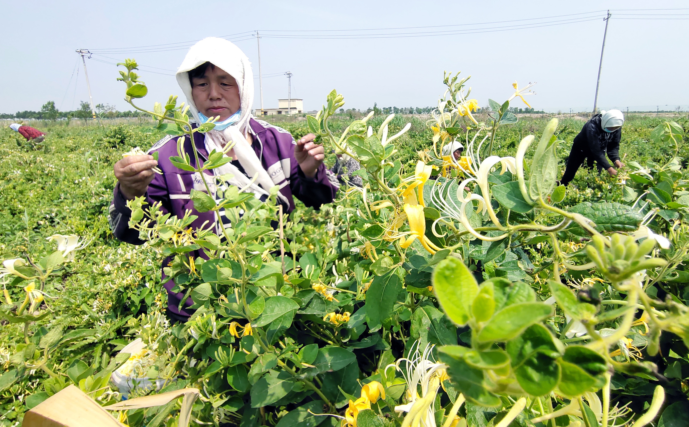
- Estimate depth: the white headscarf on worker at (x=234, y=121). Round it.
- Around 1.3 m
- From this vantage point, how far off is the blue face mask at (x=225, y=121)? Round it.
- Around 1.3 m
